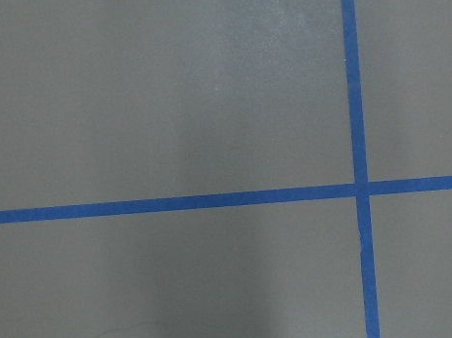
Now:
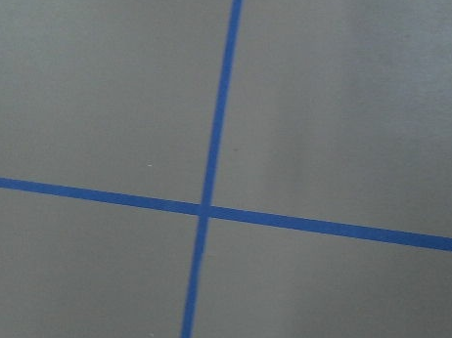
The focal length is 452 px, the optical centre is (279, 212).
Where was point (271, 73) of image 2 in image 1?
out of view
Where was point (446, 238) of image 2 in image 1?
[70, 208]
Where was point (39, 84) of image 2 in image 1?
out of view
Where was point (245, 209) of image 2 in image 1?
out of view
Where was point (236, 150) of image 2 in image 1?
out of view
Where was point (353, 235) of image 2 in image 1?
out of view
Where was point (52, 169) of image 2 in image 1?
out of view
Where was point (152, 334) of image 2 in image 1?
out of view
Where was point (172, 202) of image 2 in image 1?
out of view
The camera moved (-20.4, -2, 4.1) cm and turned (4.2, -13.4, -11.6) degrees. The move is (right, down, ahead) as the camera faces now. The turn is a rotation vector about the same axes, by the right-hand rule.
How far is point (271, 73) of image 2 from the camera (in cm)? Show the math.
In image 1: out of view, so can't triangulate
Depth ~ 40.0 cm
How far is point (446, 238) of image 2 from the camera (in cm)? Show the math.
In image 1: (70, 208)
Lens distortion: small
With the camera's turn undone = (70, 208) rotated by (-4.2, 13.4, 11.6) degrees = (189, 211)
Parallax in x = 189 - 446 = -257 px
Pixels from centre = 189 - 279 = -90 px
Depth = (focal length * move right - pixels from centre * move ahead) / parallax = (452 * (-20.4) - (-90) * 4.1) / (-257) = (-9220.8 - (-369)) / (-257) = -8851.8 / (-257) = 34.4 cm
